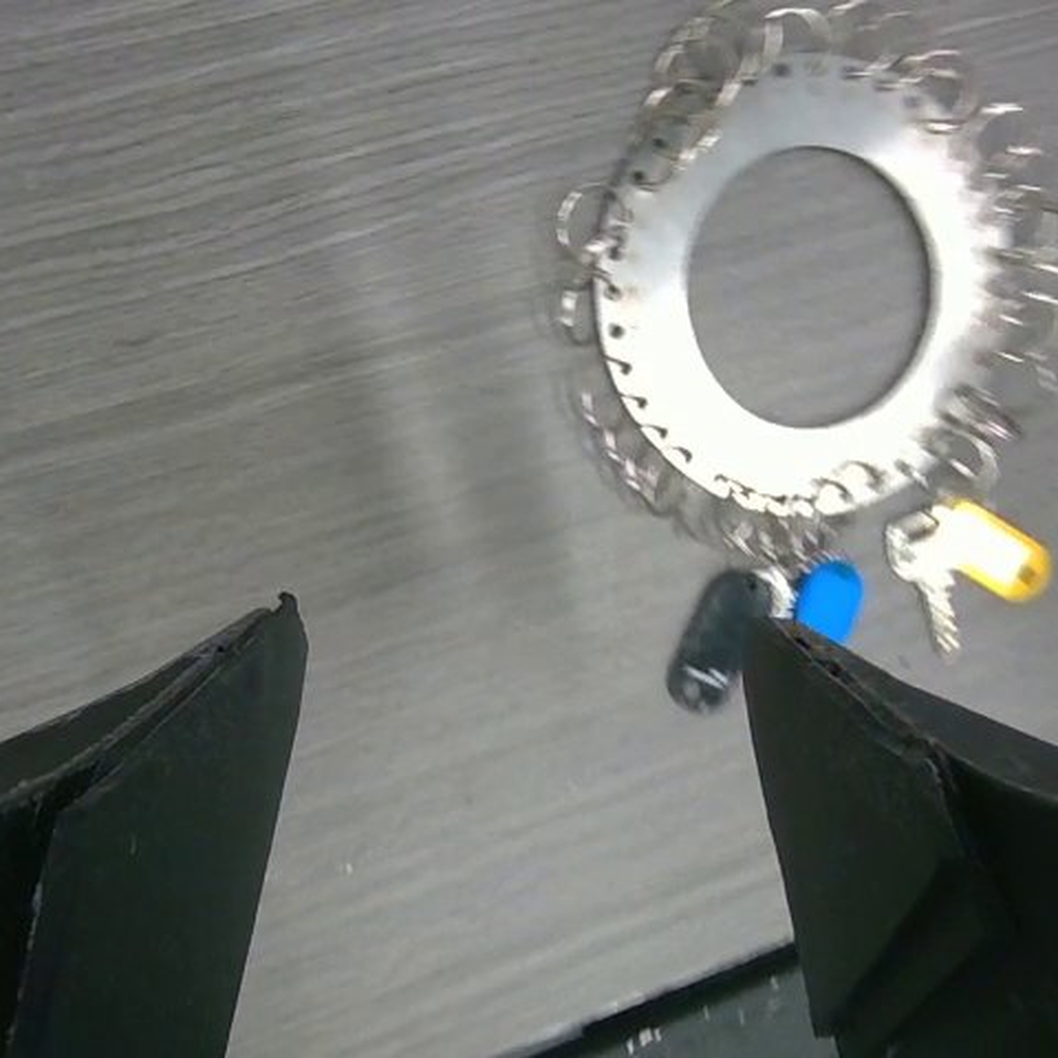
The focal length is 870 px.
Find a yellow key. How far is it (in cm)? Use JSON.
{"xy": [984, 549], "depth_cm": 29.2}
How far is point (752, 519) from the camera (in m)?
0.28
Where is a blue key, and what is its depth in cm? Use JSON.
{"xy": [834, 589], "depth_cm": 28.1}
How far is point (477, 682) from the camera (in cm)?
26.4
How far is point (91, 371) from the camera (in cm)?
23.1
